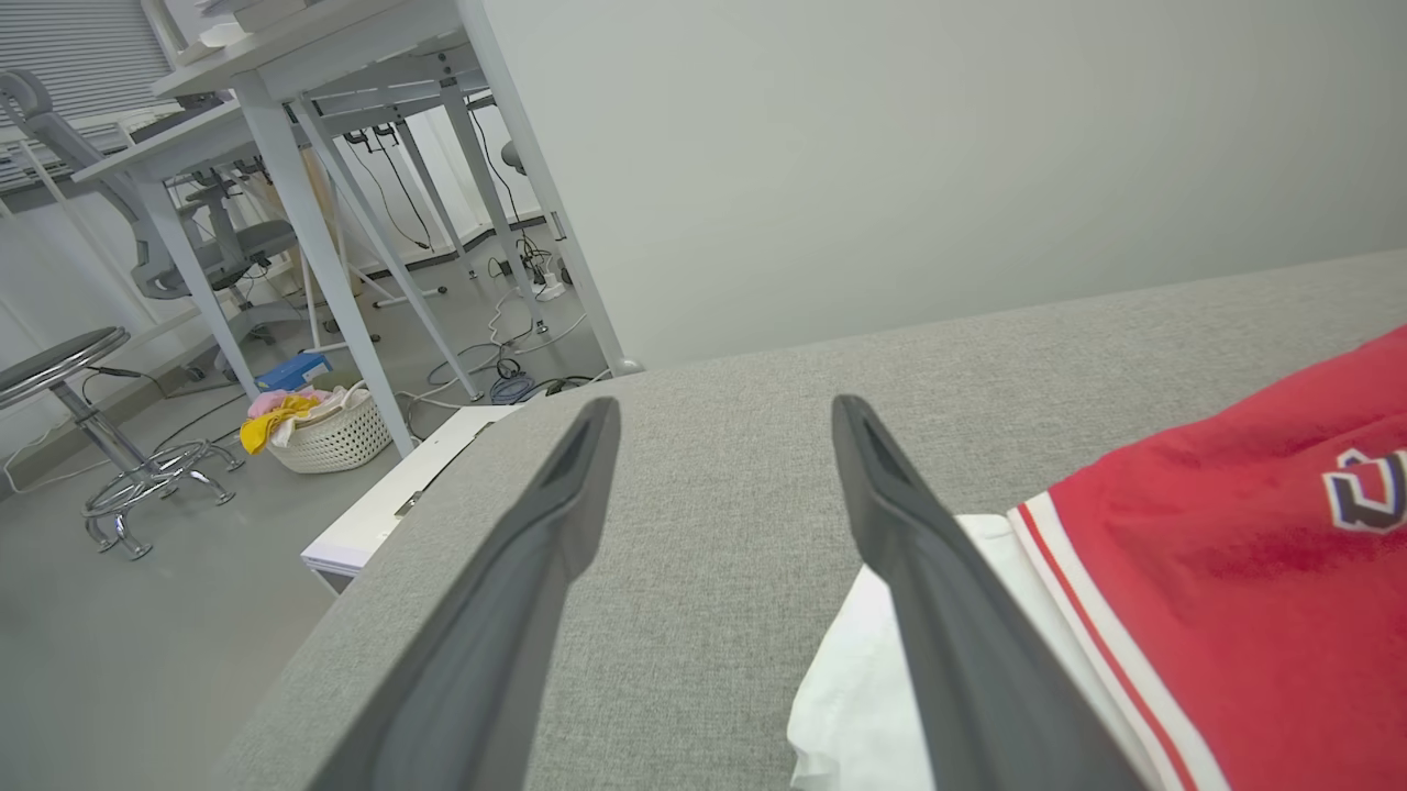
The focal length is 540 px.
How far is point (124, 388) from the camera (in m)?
2.10
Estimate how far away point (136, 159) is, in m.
1.09
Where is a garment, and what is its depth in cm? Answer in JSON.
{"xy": [1214, 545], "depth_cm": 17.4}
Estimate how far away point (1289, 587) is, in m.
0.16
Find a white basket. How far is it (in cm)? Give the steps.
Location: (334, 443)
Endpoints: (320, 421), (340, 470)
Span in pixels = sqrt((340 - 320)**2 + (470 - 421)**2) = 53 px
True span ~ 12.1 cm
Distance from the camera = focal length * true span / span in pixels = 540 * 12.1 / 53 = 123.3 cm
